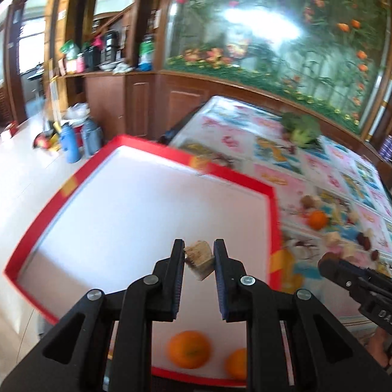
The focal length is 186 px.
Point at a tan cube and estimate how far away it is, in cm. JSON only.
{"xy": [199, 261], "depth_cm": 10.5}
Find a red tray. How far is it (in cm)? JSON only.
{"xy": [145, 151], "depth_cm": 28.0}
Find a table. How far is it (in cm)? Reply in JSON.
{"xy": [305, 163], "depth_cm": 41.0}
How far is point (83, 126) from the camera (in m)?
1.238
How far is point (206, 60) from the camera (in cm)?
106.5
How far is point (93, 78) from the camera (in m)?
1.079
